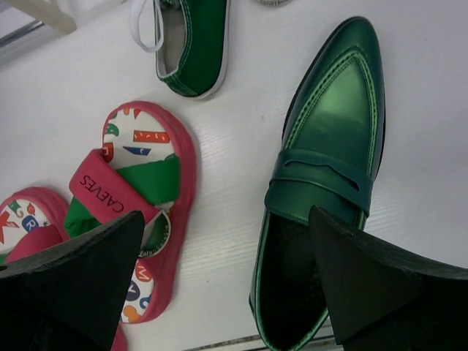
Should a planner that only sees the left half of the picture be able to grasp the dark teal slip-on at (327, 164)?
no
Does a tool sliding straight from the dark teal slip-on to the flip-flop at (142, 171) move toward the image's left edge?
yes
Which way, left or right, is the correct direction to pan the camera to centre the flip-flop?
left
